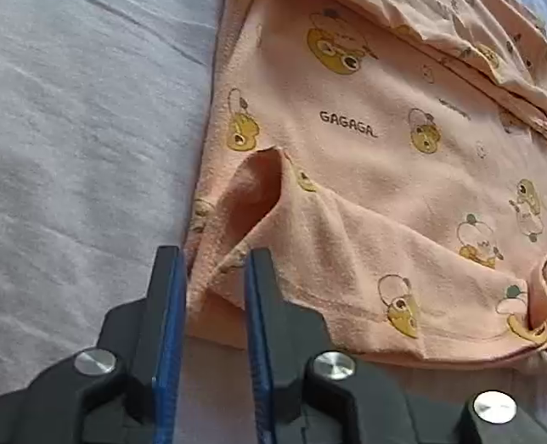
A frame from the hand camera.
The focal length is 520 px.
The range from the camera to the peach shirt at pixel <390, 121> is 26.0cm.
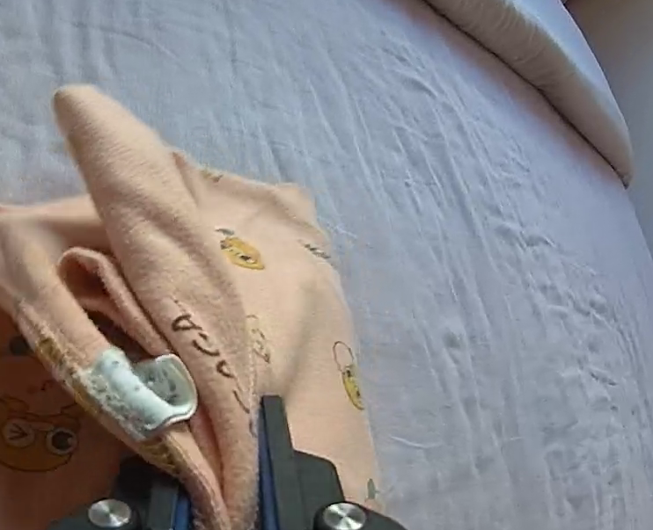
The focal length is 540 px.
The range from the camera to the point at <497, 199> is 48.1cm.
